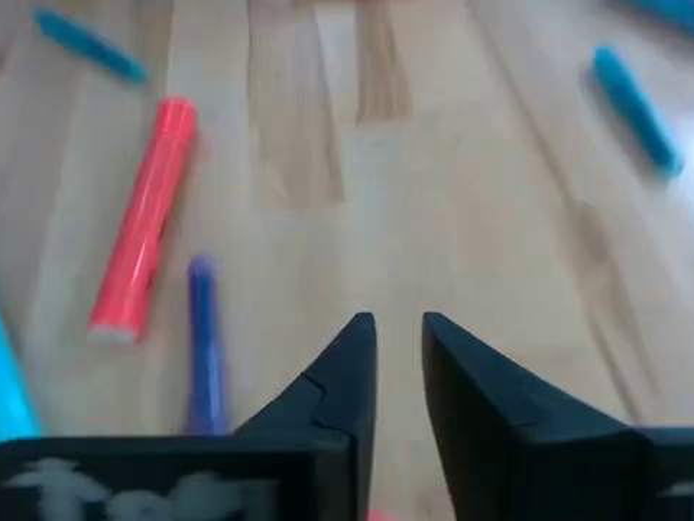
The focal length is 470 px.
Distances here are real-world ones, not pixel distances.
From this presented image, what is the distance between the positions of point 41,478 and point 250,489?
0.62 inches

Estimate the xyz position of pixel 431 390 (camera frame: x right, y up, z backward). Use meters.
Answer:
(0.017, -0.026, -0.095)

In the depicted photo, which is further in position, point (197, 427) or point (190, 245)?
point (190, 245)

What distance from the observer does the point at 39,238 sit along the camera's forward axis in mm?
210

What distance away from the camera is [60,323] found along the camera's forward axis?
191mm

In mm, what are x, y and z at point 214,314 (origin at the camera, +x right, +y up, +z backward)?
(-52, -21, -189)

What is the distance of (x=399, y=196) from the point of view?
21.9 cm

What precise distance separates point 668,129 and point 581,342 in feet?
0.445

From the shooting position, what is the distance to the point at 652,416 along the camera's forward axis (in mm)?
169

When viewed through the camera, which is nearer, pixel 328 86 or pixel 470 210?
pixel 470 210

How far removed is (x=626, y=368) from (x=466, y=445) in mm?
135

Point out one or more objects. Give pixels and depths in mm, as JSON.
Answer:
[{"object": "pink marker", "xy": [139, 217], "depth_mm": 199}]

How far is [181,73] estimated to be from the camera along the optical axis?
26.2 cm

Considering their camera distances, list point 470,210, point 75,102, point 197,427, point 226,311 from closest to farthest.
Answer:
point 197,427
point 226,311
point 470,210
point 75,102

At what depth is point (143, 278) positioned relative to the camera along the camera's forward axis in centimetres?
18.8

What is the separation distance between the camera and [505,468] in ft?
0.204

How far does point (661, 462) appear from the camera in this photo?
0.115 feet

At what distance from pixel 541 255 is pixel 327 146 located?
0.113 metres
